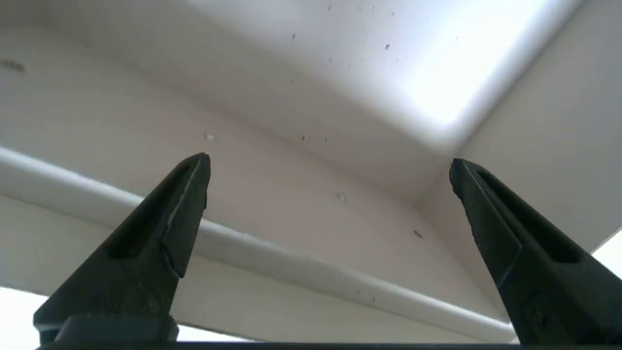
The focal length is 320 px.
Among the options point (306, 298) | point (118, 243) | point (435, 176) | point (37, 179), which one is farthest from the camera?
point (435, 176)

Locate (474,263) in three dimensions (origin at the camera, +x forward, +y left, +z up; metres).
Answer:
(0.238, -0.125, -0.067)

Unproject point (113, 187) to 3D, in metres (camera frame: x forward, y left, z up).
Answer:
(0.120, 0.074, -0.005)

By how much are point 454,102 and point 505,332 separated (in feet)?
0.607

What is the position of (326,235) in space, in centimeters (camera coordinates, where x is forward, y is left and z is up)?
(17.5, -0.9, -3.4)

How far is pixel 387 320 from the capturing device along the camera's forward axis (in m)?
0.173

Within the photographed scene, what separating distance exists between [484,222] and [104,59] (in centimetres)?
23.4

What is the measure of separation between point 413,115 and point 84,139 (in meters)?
0.242

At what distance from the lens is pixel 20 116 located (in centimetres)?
12.4

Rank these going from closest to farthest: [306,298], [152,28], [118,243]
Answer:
[118,243] → [306,298] → [152,28]

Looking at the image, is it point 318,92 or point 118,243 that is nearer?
point 118,243

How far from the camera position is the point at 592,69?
22.4 cm

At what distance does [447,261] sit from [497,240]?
0.518 ft

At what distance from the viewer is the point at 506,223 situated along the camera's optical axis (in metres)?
0.092

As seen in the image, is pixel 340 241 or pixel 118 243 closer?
pixel 118 243

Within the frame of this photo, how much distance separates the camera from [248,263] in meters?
0.144

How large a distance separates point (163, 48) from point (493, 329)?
291 millimetres

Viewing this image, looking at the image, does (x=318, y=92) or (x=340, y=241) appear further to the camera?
(x=318, y=92)

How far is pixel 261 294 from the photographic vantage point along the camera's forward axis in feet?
0.460

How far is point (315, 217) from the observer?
185 mm

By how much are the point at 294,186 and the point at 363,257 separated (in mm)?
61

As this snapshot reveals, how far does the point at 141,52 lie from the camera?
21.9 centimetres

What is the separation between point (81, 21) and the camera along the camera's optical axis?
204 millimetres
